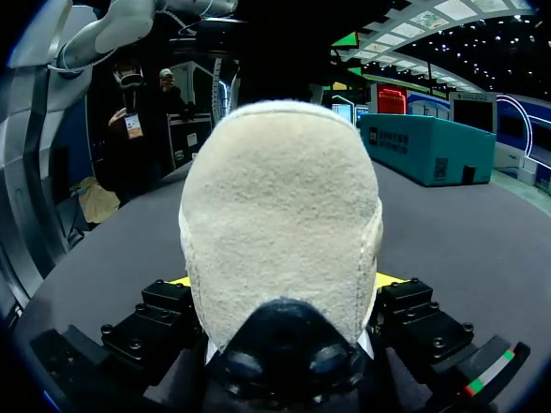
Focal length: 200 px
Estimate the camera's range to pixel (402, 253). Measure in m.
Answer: 0.160 m from the camera.
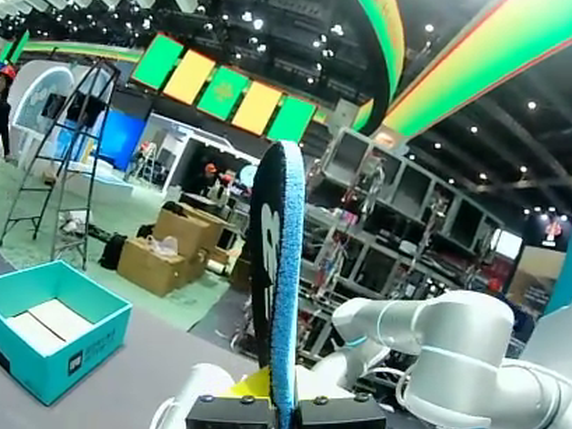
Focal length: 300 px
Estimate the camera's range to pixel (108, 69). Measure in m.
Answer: 2.007 m from the camera.
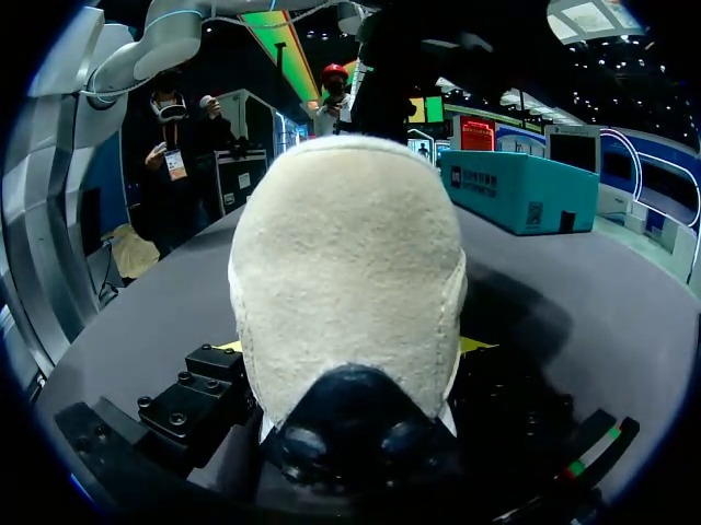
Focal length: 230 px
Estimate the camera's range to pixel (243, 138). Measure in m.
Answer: 1.953 m from the camera.
